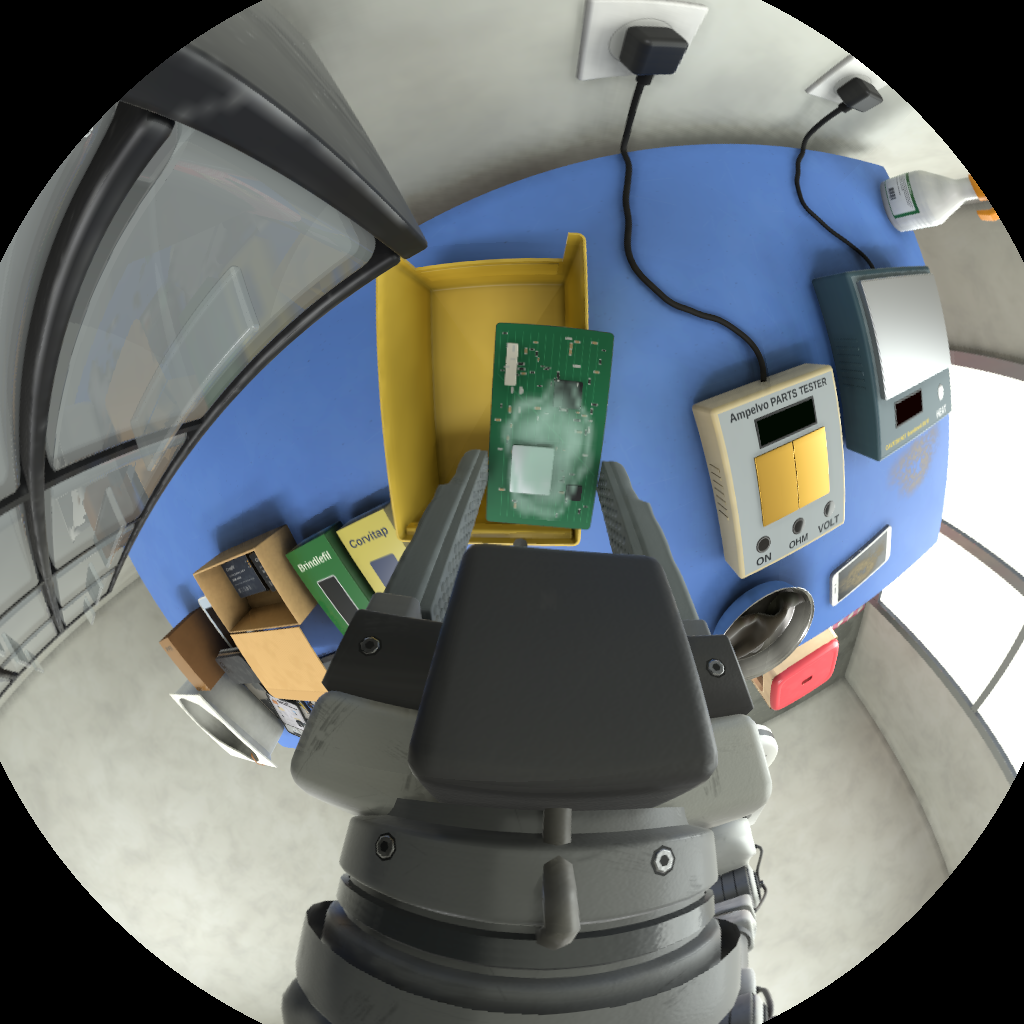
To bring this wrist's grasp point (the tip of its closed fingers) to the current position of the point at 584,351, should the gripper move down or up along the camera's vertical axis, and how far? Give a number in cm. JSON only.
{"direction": "up", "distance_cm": 5.3}

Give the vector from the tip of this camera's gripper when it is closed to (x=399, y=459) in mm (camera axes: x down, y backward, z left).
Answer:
(-14, -49, 89)

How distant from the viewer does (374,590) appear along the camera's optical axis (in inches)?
12.95

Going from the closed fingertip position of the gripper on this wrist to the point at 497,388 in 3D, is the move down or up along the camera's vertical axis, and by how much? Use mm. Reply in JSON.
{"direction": "up", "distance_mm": 37}

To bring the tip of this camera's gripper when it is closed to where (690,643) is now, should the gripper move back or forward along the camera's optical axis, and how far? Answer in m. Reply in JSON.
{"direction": "back", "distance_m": 0.106}

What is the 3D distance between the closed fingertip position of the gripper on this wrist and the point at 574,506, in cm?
2.5

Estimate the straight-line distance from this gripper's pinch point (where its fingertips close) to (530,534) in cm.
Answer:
6.2

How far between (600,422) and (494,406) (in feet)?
0.17

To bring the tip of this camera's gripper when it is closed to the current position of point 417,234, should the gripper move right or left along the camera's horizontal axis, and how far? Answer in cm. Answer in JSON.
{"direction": "left", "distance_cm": 3.8}

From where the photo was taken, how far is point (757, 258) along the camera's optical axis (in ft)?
0.65

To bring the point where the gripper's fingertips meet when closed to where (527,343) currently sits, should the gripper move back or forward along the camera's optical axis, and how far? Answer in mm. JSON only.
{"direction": "back", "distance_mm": 23}

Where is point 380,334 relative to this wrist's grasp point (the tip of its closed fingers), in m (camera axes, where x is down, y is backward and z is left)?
(-0.083, -0.004, 0.092)

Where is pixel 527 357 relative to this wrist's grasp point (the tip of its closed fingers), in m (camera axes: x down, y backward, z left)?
(-0.051, 0.020, 0.008)

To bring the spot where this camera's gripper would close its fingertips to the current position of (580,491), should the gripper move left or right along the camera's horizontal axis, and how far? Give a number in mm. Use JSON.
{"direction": "right", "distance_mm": 19}

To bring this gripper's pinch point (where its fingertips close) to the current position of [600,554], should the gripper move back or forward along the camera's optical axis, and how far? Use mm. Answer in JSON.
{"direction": "back", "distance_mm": 116}

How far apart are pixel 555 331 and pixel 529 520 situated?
0.10m

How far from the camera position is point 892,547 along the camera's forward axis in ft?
0.96

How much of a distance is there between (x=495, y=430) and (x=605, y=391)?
0.182 ft

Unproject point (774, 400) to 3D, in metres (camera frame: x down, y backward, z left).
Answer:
(-0.091, -0.212, -0.214)

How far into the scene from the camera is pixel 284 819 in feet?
3.54
